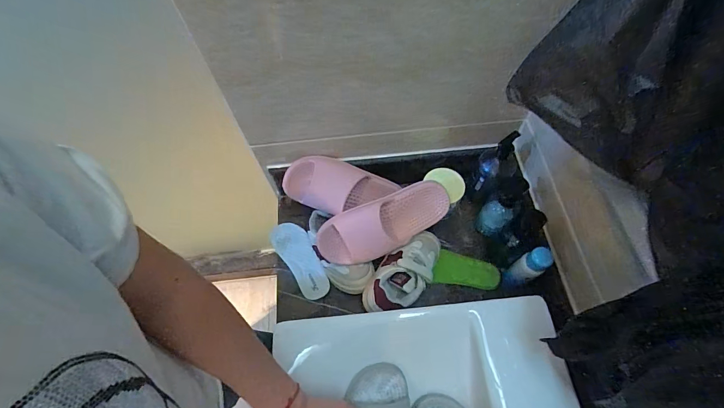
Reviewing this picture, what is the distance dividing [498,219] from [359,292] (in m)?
0.29

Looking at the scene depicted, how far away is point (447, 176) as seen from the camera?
0.67 metres

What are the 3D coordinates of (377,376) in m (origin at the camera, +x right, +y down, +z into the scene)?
(0.023, 0.258, 0.523)

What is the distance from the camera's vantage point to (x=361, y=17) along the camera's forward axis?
1.381ft

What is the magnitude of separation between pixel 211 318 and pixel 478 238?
50.7 cm

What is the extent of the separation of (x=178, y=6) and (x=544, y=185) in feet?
1.92

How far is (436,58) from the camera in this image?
1.595 feet

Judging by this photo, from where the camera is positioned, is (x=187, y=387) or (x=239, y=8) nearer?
(x=187, y=387)

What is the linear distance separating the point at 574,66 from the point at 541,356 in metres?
0.39

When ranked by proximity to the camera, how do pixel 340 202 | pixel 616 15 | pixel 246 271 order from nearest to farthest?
pixel 616 15, pixel 340 202, pixel 246 271

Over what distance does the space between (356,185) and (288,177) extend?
0.13 m

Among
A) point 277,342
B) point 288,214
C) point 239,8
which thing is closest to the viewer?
point 239,8

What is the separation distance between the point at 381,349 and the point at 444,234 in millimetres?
286

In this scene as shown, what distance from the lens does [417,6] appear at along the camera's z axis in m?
0.41

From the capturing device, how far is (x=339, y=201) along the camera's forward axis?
2.206 ft

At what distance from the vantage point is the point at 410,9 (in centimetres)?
41.4

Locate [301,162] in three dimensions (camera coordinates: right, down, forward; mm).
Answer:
(-114, -78, 659)

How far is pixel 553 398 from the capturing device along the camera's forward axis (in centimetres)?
46.7

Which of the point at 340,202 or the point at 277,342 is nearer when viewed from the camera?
the point at 277,342

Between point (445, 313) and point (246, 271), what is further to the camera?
point (246, 271)

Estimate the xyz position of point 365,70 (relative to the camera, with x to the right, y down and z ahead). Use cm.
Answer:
(0.5, -19.1, 49.8)

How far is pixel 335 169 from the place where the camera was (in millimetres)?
666

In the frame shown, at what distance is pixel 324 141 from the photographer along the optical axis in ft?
2.08
